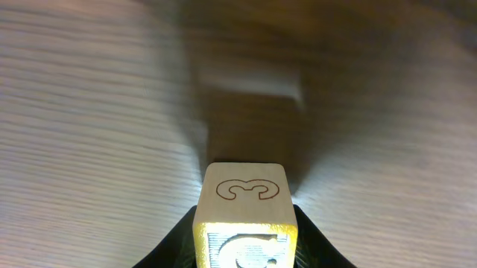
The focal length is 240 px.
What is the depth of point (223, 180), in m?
0.084
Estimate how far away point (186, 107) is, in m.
0.081
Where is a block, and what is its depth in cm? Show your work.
Position in the image: (246, 227)
Opposite edges: (195, 215), (294, 215)
Apparent span = 294 - 195 = 99 px
Real span ≈ 2.9 cm
Depth = focal length * real span / apparent span = 240 * 2.9 / 99 = 7.0 cm
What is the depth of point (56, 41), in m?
0.072
